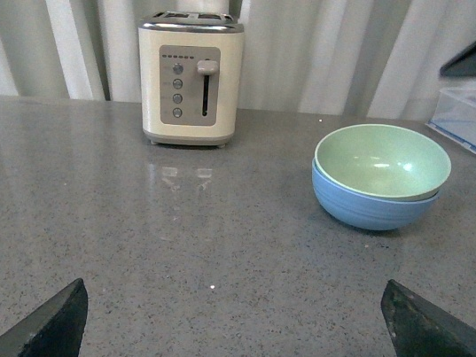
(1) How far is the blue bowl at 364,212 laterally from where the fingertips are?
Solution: 15.7 centimetres to the right.
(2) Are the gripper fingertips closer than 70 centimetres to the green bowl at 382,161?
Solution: Yes.
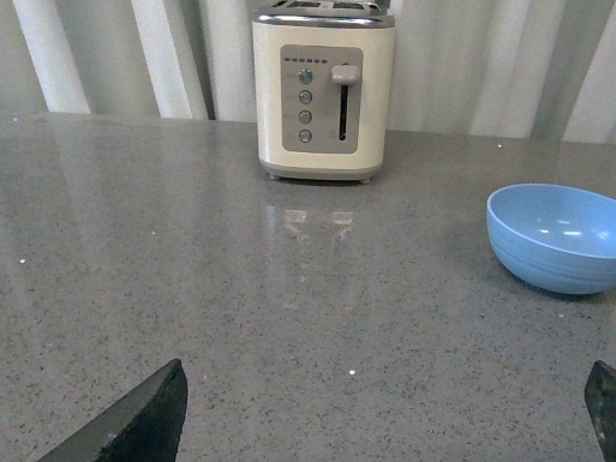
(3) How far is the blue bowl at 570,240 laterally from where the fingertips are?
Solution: 20.5 centimetres to the right.
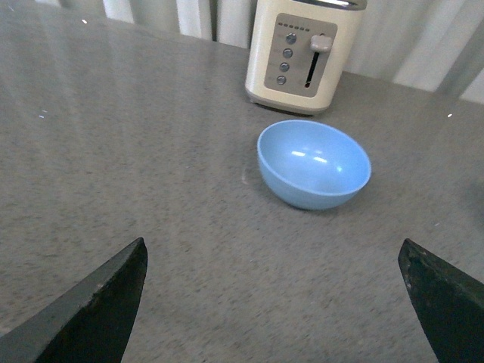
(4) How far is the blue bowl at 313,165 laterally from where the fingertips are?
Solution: 8.8 centimetres to the right.
